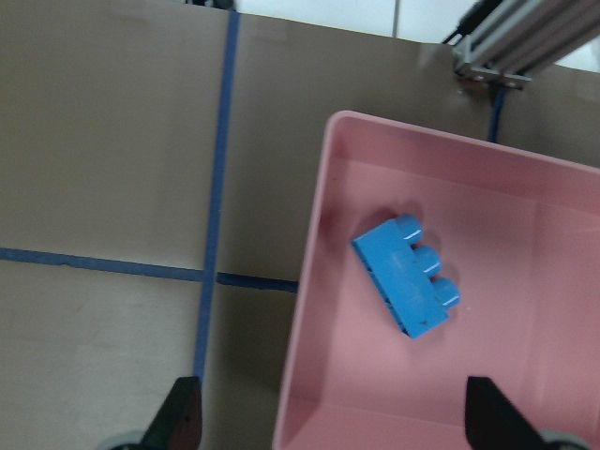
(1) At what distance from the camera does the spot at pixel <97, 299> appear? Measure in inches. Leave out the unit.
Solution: 14.9
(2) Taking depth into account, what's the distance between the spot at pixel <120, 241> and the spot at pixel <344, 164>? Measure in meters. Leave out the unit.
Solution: 0.210
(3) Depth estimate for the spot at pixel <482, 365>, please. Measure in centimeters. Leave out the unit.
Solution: 40.6
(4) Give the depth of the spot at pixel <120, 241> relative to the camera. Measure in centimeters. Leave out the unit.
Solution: 38.1
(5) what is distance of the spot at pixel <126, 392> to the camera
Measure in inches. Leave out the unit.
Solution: 14.9
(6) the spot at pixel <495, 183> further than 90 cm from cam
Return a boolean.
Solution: false
